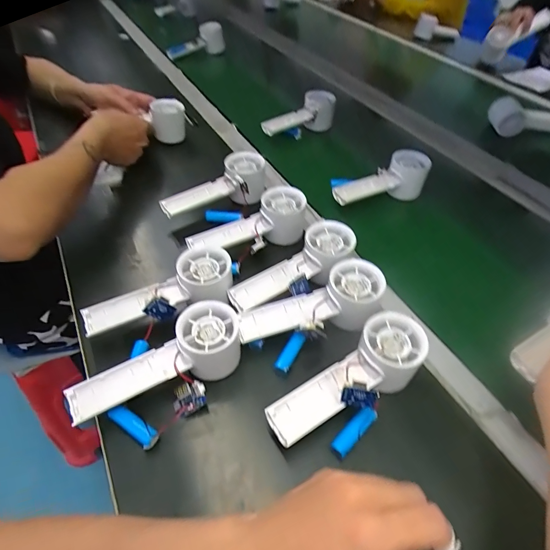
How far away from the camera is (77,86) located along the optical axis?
0.662 meters

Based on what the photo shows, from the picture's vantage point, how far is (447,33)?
1272 mm

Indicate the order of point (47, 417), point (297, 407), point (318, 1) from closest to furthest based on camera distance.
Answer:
point (297, 407), point (47, 417), point (318, 1)

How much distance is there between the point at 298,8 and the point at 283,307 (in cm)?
202.5

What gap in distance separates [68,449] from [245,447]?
878 mm

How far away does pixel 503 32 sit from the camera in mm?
912

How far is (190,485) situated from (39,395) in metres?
0.679

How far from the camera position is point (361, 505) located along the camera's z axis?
0.205 m

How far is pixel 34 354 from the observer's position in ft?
2.323

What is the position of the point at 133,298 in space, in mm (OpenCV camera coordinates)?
(-151, 25, 387)

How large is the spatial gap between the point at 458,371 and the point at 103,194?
57.2 centimetres

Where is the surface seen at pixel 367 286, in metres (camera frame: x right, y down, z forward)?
(0.097, 0.012, 0.383)

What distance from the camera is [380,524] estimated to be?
19.7cm

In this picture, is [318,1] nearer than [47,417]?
No

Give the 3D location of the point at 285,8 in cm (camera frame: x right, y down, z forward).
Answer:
(5.3, -131.4, 179.1)

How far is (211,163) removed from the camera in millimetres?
651

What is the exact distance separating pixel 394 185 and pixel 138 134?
406 mm

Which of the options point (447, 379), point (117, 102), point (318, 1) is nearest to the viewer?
point (447, 379)

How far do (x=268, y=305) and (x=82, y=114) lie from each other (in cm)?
58.4

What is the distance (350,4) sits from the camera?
1.698 metres

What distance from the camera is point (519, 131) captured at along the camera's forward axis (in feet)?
2.481

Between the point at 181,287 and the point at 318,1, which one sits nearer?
the point at 181,287
